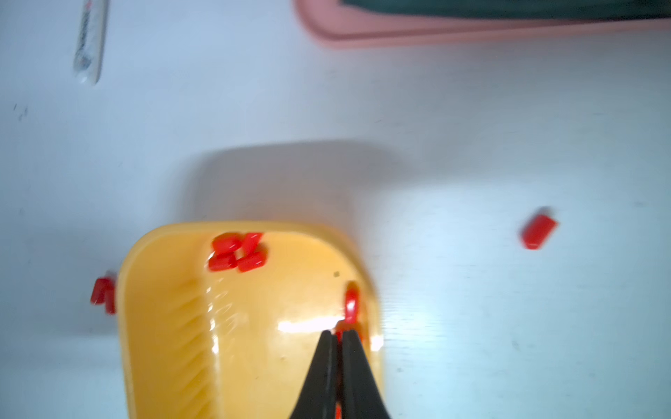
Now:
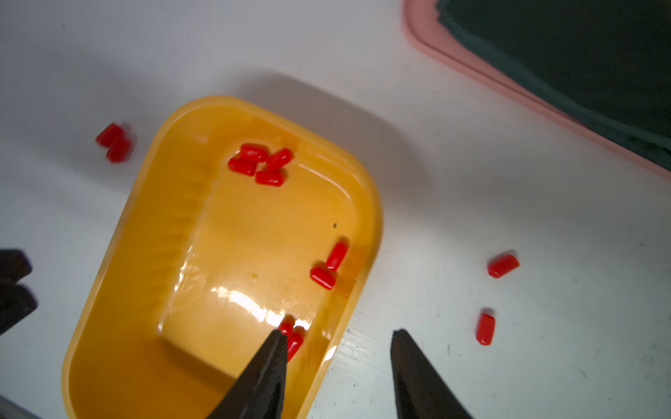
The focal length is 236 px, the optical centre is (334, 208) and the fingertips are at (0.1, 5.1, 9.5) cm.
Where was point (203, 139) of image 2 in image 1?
[169, 263]
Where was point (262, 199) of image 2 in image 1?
[256, 283]
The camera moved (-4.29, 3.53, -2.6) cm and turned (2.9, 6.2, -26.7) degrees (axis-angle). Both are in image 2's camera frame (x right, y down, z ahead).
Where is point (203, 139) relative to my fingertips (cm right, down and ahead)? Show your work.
Same point in image 1: (169, 263)
Lens distortion: small
With the camera's turn undone = (169, 263) rotated by (-2.9, -6.2, 26.7) degrees = (116, 186)
Shift in x = 116 - 203 = -87 px
Pixels from centre = 116 - 334 = -218 px
Depth = (focal length × move right - pixels from centre × move ahead) / shift = (236 × (-4.29) - (-218) × (-2.6)) / (-87) = (-1012.44 - 566.8) / (-87) = -1579.24 / (-87) = 18.2 cm
Right of the camera ≈ -10.2 cm
Down from the camera ≈ -5.0 cm
Offset = (right, down, depth) - fingertips = (-10.2, -5.0, 18.2) - (0.1, 5.1, 9.5) = (-10.3, -10.1, 8.7) cm
Between the fingers? no
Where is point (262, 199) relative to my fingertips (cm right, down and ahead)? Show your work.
Same point in image 1: (256, 283)
Lens distortion: small
With the camera's turn undone = (256, 283) rotated by (-2.9, -6.2, 26.7) degrees = (196, 248)
Shift in x = 196 - 262 = -66 px
Pixels from centre = 196 - 334 = -138 px
Depth = (focal length × move right - pixels from centre × move ahead) / shift = (236 × (-4.29) - (-138) × (-2.6)) / (-66) = (-1012.44 - 358.8) / (-66) = -1371.24 / (-66) = 20.8 cm
Right of the camera = (x - centre x) × depth / focal length = (262 - 334) × 20.8 / 236 = -6.3 cm
Down from the camera = (y - centre y) × depth / focal length = (199 - 208) × 20.8 / 236 = -0.8 cm
Offset = (right, down, depth) - fingertips = (-6.3, -0.8, 20.8) - (0.1, 5.1, 9.5) = (-6.4, -5.9, 11.3) cm
Between the fingers? no
